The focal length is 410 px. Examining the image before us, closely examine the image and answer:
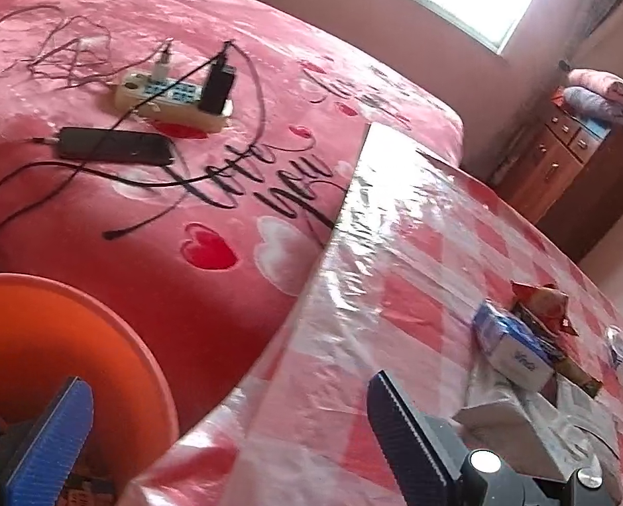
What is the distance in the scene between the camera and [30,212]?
1.056ft

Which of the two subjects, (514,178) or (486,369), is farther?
(514,178)

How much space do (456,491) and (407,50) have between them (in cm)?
284.2

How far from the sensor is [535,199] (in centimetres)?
177.3

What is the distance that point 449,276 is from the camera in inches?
13.80

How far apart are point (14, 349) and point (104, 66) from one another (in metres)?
0.53

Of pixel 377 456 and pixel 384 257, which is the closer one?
pixel 377 456

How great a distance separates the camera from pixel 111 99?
0.51 metres

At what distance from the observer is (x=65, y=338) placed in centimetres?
24.9

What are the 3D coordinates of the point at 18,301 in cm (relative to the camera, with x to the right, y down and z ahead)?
(-19.8, 3.2, 22.5)

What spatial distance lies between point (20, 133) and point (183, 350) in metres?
0.32

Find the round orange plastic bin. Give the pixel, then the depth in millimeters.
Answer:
(3,330), 228 millimeters

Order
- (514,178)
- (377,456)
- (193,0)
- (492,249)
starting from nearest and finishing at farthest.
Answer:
(377,456) < (492,249) < (193,0) < (514,178)

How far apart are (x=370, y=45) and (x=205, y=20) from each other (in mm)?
1834

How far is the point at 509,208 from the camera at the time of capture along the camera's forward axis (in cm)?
57.5

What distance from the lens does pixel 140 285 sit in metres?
0.31

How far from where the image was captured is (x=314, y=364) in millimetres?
213

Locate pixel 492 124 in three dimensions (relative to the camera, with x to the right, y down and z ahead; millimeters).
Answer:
(1260, -864, 2486)
